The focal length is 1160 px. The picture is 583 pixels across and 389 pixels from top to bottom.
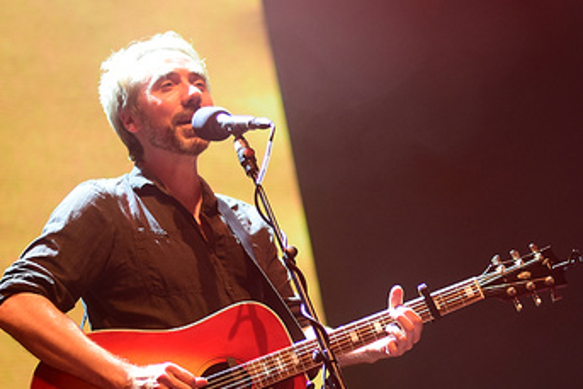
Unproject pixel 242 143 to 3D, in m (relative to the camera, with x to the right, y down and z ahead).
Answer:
(-0.11, -0.12, 2.79)

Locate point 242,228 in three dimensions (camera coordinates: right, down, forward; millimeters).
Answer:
(-135, 96, 3266)

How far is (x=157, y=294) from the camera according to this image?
3.11 metres

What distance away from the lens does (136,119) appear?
333cm

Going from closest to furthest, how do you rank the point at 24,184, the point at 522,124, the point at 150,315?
1. the point at 150,315
2. the point at 24,184
3. the point at 522,124

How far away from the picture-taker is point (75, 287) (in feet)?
10.1

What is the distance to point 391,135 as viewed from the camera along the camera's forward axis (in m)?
5.51

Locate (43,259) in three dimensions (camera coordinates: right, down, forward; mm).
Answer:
(-622, 165, 3008)

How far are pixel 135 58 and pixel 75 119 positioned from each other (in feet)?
5.16

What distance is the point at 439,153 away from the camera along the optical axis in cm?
554

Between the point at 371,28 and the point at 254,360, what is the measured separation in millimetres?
2894

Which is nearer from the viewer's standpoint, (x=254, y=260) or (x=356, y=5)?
(x=254, y=260)

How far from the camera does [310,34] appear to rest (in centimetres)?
552

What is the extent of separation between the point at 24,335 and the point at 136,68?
84 centimetres

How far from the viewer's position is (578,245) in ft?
18.3

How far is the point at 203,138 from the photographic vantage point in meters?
3.11

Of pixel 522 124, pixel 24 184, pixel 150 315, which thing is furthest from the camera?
pixel 522 124

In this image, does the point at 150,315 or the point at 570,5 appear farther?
the point at 570,5

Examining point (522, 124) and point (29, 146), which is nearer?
point (29, 146)

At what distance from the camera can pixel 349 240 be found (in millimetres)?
5278

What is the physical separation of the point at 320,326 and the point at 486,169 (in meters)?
3.02

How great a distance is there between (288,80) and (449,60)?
0.84 m

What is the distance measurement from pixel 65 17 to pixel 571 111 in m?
2.46
